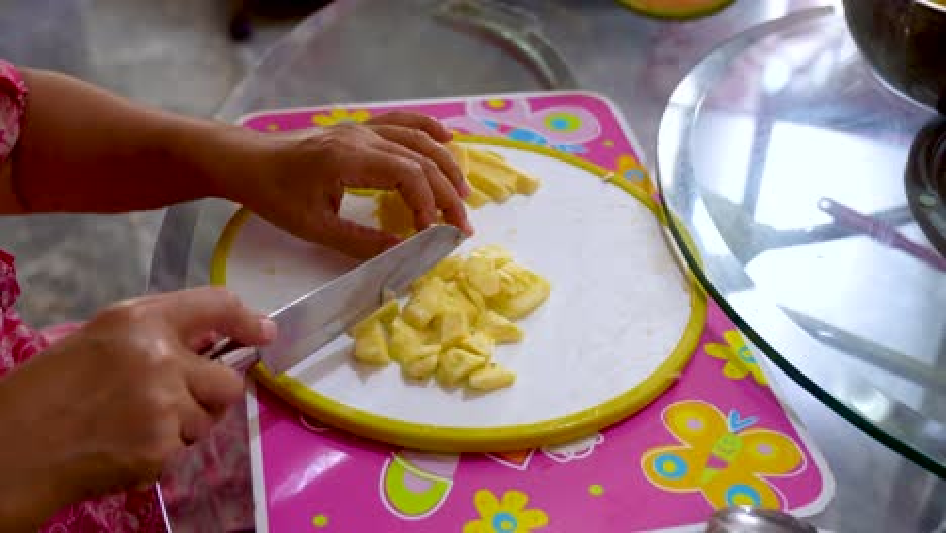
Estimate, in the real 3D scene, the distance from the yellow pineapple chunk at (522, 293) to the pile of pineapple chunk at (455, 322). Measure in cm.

6.1 cm

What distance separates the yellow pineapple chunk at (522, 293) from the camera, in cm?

95.2 cm

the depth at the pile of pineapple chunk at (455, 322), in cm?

91.2 cm

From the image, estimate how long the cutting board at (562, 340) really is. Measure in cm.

31.5 cm

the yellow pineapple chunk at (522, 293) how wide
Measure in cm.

3.2 cm

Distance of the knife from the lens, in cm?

90.2 cm

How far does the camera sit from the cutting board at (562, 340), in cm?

93.5 cm

